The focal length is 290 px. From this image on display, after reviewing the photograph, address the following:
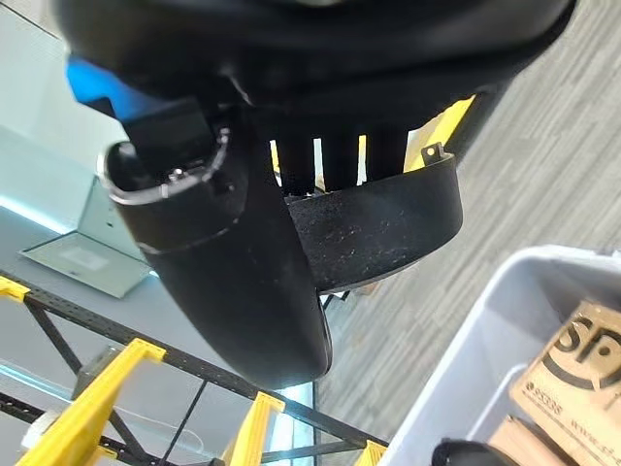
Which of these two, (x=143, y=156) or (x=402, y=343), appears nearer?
(x=143, y=156)

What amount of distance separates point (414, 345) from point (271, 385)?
4.786ft

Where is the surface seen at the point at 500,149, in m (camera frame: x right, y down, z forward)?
(0.928, -0.451, 1.420)

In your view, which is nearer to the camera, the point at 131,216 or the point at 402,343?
the point at 131,216

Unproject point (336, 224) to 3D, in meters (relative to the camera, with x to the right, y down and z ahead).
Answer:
(0.007, -0.005, 0.078)

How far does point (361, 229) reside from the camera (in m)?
0.079

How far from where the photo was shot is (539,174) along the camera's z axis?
1119mm

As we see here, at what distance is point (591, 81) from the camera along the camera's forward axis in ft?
3.493

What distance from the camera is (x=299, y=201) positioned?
7.6 centimetres

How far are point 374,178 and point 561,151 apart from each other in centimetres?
135.8

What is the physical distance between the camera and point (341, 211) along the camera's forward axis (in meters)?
0.079

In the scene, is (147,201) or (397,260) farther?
(397,260)

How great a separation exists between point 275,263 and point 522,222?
1.310 metres

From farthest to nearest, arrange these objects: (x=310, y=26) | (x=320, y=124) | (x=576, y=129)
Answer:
(x=576, y=129)
(x=320, y=124)
(x=310, y=26)

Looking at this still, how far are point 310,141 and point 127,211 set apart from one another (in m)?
0.064

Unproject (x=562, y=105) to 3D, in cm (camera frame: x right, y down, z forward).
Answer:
(101.2, -54.5, 115.9)

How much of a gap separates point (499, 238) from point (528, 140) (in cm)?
47.2

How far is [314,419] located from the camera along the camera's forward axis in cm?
84.4

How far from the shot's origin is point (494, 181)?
135.4cm

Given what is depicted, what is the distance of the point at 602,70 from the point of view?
103.3 centimetres

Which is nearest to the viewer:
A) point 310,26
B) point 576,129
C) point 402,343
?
point 310,26

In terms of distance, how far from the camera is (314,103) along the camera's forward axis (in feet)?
0.182
